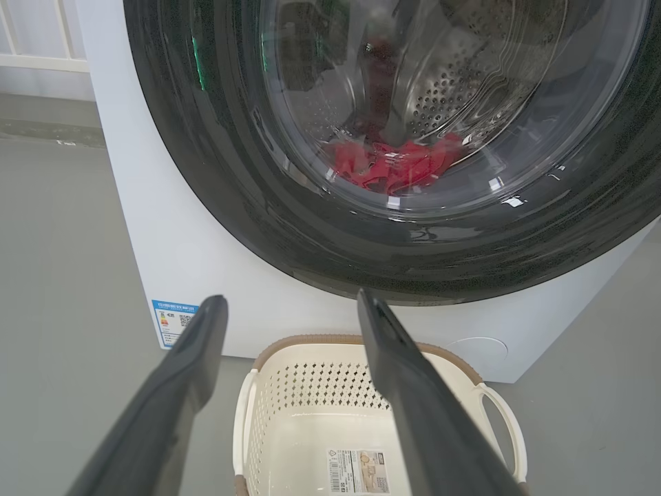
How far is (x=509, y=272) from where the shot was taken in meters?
0.360

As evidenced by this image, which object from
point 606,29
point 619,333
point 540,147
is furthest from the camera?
point 619,333

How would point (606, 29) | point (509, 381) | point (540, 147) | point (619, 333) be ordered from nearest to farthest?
point (606, 29) < point (540, 147) < point (509, 381) < point (619, 333)

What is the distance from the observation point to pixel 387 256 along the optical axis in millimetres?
354

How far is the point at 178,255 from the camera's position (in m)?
0.394

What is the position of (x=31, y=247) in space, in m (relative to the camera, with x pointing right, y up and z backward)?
(-0.602, 0.000, -0.621)

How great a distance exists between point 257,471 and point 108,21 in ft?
1.552

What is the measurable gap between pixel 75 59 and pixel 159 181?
88.0 centimetres

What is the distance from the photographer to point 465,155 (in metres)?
0.386

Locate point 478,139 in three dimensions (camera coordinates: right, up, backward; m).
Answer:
(0.158, 0.117, -0.374)

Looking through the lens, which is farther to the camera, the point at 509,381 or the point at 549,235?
the point at 509,381

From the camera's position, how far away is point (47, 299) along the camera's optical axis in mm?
541

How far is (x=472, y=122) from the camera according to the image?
0.364 m

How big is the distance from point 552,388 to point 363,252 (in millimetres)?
485

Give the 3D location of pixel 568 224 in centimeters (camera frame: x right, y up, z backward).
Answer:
(22.0, 2.2, -33.0)

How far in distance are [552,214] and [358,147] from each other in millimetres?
199

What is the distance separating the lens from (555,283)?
429mm

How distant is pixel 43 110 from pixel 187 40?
109.7cm

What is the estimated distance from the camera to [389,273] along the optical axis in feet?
1.190

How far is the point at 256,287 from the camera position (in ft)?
1.411

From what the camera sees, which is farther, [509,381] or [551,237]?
[509,381]

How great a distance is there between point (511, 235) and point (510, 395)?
359mm

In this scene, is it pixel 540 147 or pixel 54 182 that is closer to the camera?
pixel 540 147
